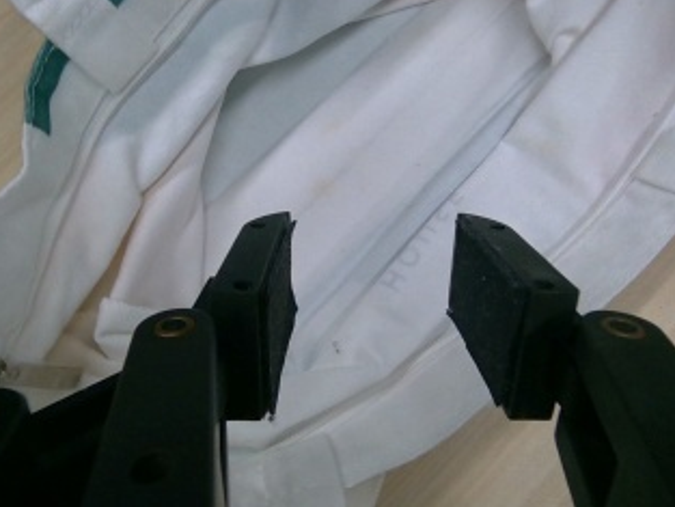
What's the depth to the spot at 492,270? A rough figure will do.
4 in
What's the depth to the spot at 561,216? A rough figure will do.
8 in
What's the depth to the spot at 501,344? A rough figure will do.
3 in
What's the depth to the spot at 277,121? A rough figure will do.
9 in
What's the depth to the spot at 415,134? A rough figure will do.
9 in
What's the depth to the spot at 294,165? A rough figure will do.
9 in
